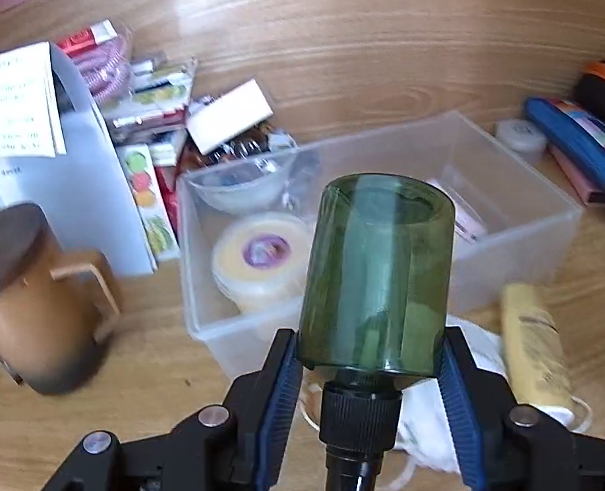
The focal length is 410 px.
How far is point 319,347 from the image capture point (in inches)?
3.87

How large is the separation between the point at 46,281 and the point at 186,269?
0.304 ft

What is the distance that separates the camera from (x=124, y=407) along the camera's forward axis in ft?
0.80

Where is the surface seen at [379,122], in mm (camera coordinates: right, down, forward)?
(81, -134, 422)

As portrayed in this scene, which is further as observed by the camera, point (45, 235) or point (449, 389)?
point (45, 235)

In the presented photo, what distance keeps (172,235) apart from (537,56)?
0.44 m

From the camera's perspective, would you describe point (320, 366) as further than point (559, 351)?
No

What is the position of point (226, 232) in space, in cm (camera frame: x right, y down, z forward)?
(-5.0, -0.9, 26.2)

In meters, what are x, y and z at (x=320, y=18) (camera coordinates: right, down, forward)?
(0.010, -0.216, 0.343)

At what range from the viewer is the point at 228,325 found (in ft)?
0.64

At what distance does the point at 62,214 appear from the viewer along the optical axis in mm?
298

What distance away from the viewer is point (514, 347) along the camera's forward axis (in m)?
0.21

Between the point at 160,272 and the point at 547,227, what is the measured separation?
305 millimetres

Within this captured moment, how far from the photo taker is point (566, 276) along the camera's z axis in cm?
27.9

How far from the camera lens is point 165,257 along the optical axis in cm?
34.8

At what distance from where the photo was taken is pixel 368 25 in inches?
13.86

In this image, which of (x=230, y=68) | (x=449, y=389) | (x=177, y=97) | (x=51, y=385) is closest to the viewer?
(x=449, y=389)

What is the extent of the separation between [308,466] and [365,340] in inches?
5.95

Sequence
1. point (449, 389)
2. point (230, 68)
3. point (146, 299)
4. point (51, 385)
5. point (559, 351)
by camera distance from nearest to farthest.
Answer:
point (449, 389), point (559, 351), point (51, 385), point (146, 299), point (230, 68)

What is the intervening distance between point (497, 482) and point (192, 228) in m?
0.26

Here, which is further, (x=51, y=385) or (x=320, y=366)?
(x=51, y=385)

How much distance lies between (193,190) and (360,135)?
0.14m

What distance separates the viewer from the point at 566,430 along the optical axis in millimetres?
62
